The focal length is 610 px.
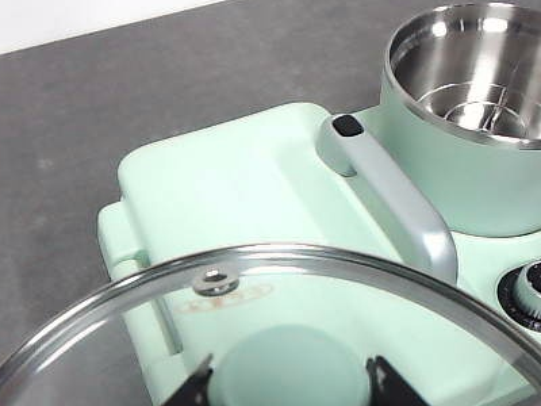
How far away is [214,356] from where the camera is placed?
168mm

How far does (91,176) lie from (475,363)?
0.447 m

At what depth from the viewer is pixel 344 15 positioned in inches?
28.80

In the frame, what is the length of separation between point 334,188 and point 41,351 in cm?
26.9

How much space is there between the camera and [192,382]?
108 mm

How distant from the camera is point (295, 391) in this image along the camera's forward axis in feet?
0.345

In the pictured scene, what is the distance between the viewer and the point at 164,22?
29.00 inches

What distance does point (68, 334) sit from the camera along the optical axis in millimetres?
174

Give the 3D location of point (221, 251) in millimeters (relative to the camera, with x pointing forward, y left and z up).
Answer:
(193, 16, -15)

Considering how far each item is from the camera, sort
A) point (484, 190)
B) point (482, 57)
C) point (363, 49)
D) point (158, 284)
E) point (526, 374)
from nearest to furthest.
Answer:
1. point (526, 374)
2. point (158, 284)
3. point (484, 190)
4. point (482, 57)
5. point (363, 49)

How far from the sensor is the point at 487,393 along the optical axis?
0.174m

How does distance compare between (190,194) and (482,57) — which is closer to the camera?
(190,194)

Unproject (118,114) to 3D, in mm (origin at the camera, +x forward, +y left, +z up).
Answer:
(620, 150, 87)

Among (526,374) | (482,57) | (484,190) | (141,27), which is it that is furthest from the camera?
(141,27)

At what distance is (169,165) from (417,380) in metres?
0.288

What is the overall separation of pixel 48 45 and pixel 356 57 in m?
0.343

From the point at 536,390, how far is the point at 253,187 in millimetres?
273

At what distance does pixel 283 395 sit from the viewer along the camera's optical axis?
0.343ft

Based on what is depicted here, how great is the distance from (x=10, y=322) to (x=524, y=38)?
1.418 ft

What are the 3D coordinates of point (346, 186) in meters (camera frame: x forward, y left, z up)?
(0.413, -0.052, 0.011)

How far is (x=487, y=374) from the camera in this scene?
0.573 feet

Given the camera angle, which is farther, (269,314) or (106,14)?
(106,14)

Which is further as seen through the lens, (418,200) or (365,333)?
(418,200)
